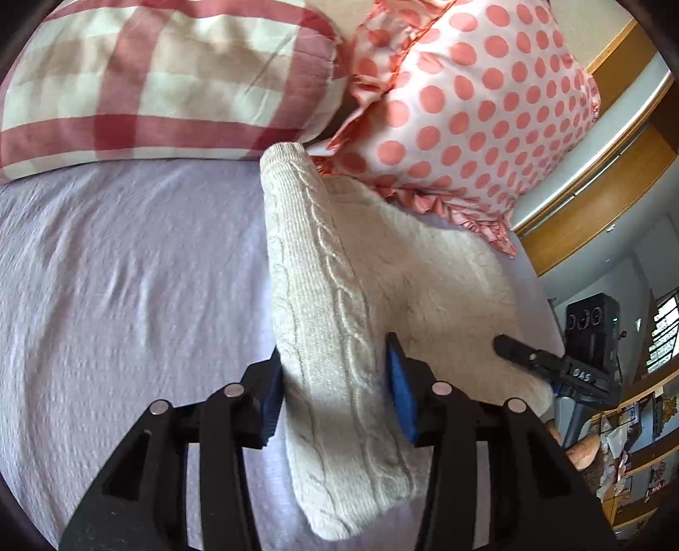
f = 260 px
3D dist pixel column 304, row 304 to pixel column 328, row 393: 3.6 cm
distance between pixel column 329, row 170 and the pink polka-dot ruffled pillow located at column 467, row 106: 16.3 cm
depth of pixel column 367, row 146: 23.3 cm
